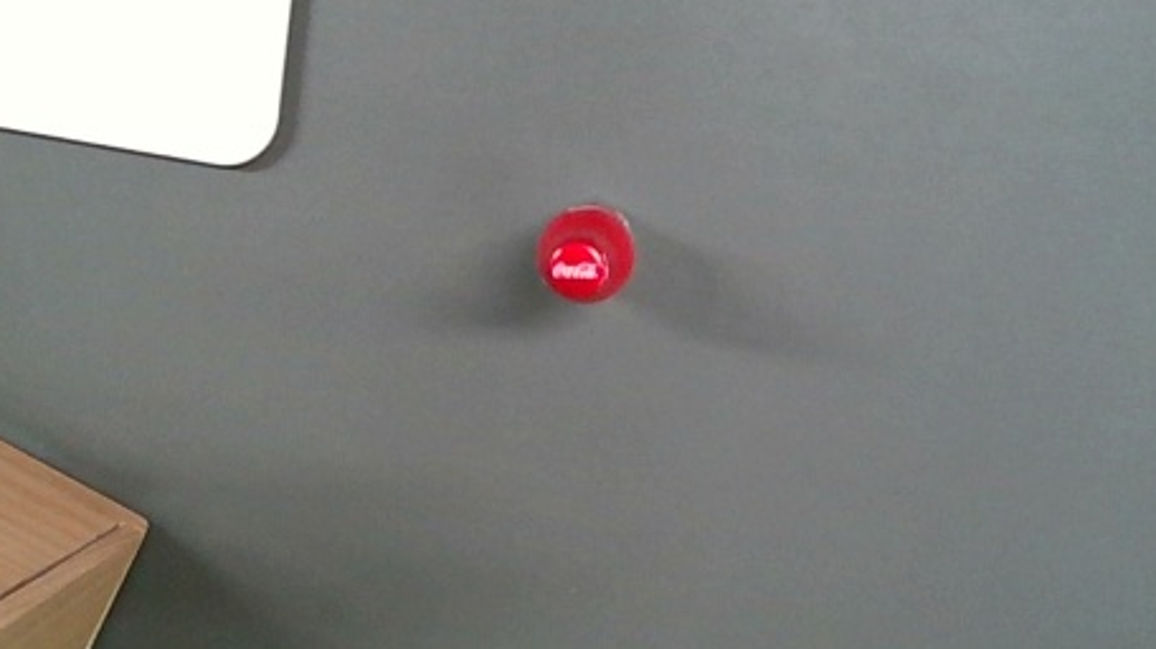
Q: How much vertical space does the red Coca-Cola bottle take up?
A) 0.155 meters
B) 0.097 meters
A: A
